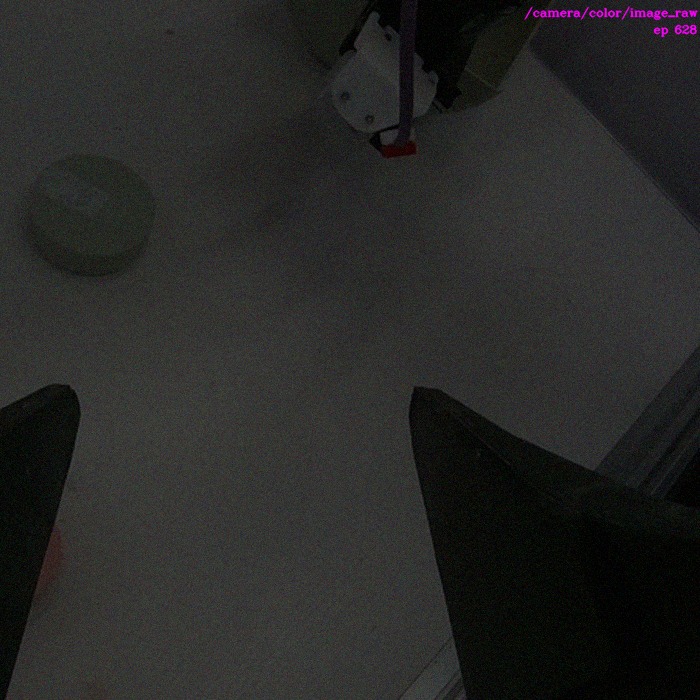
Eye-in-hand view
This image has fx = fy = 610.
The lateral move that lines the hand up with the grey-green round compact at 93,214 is 0.101 m left.
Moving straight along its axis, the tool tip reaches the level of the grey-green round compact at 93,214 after 0.213 m.
